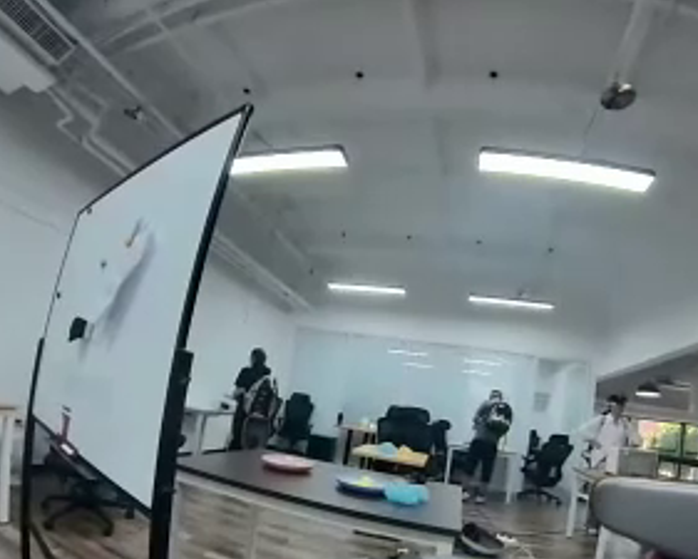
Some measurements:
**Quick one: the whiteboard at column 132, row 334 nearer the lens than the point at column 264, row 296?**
yes

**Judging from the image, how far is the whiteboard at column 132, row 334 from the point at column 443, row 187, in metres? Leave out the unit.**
4.00

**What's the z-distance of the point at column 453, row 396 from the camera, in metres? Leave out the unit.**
5.38

